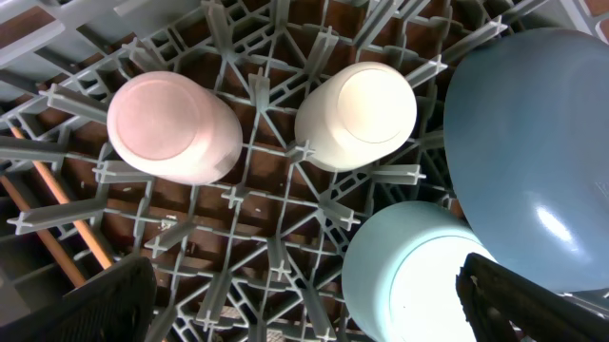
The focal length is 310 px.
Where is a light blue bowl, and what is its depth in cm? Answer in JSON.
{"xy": [527, 105], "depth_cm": 18.5}
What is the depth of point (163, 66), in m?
0.224
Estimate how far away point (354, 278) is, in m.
0.224
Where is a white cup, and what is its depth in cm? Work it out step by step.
Position in the image: (356, 117)
Edges: (334, 76), (376, 159)
Size in pixels = √((376 - 334)² + (159 - 76)²) = 93 px
Physical size ≈ 5.5 cm
Depth = focal length · physical size / size in pixels = 310 · 5.5 / 93 = 18.3 cm
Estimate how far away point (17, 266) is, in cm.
21.8
